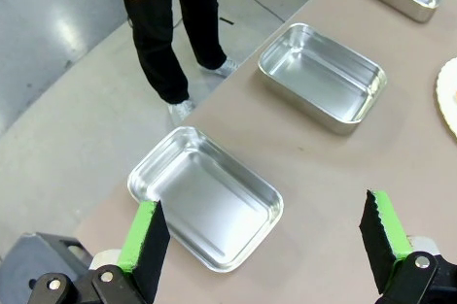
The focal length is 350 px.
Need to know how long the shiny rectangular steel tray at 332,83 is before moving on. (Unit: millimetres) about 187 millimetres
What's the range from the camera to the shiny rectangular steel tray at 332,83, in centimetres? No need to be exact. about 57 centimetres
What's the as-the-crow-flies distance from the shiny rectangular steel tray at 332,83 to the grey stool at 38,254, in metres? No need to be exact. about 0.92 metres
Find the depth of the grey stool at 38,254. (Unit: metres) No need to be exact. about 0.85 metres
